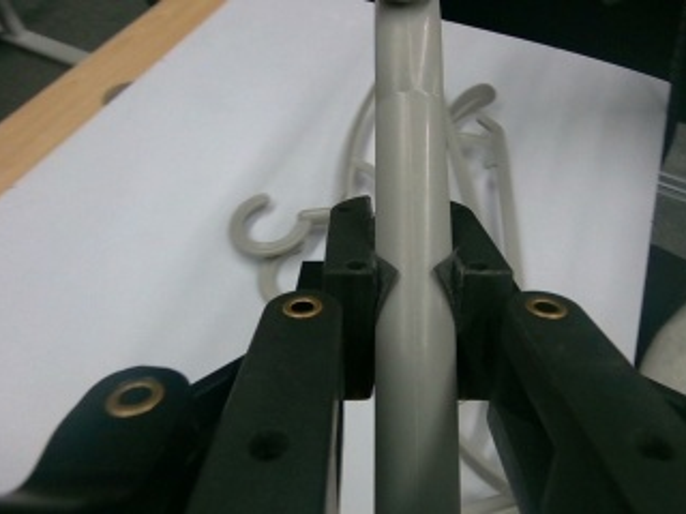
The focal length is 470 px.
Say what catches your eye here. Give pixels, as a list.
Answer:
- grey hanger bar (410, 204)

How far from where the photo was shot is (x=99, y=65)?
0.528 meters

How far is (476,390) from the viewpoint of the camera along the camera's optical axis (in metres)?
0.090

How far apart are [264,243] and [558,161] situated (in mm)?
272

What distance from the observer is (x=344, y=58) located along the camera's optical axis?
1.644 feet

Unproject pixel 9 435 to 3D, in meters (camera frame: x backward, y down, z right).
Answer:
(-0.292, 0.109, -0.203)

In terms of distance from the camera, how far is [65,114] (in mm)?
484

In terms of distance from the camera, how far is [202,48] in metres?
0.513

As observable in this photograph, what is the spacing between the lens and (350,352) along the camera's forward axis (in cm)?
8.9

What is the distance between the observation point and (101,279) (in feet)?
1.157

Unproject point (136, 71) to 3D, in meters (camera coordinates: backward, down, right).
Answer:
(-0.519, -0.204, -0.226)

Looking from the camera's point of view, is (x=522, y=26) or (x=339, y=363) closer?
(x=339, y=363)

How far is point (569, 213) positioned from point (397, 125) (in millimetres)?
331

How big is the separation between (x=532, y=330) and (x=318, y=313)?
34 mm

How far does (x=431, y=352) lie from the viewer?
87 millimetres

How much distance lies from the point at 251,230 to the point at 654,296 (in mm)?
375

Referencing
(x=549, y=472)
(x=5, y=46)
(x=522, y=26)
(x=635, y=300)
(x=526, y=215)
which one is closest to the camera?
(x=549, y=472)

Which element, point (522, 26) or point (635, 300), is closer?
point (635, 300)
